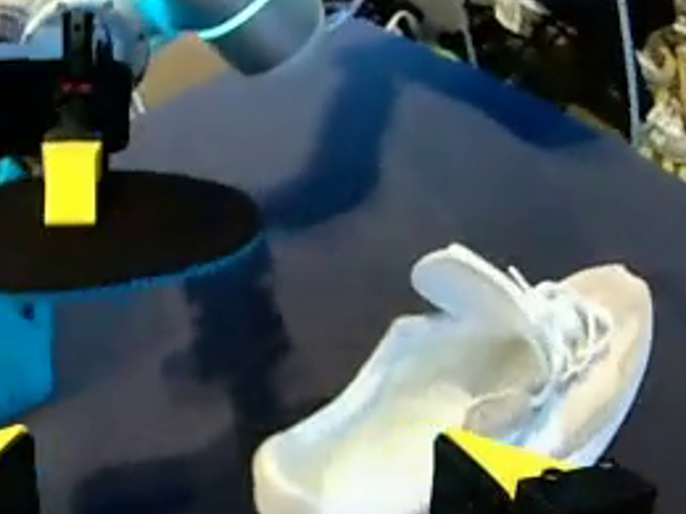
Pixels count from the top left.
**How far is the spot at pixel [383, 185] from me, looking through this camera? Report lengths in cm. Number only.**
60.9

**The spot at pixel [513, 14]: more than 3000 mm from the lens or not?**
no

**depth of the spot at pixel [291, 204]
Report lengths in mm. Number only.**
637

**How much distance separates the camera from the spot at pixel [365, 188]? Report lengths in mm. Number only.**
617

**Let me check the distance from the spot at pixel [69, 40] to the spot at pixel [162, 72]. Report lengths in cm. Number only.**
224.5

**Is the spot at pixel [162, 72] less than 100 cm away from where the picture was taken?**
no

